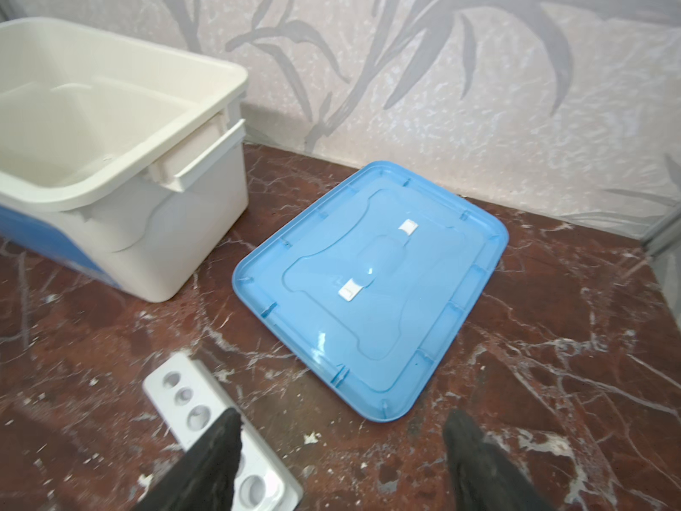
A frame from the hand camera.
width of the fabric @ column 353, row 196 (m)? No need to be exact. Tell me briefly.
I don't see the fabric anywhere in the frame.
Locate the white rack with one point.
column 182, row 394
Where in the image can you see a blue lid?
column 374, row 283
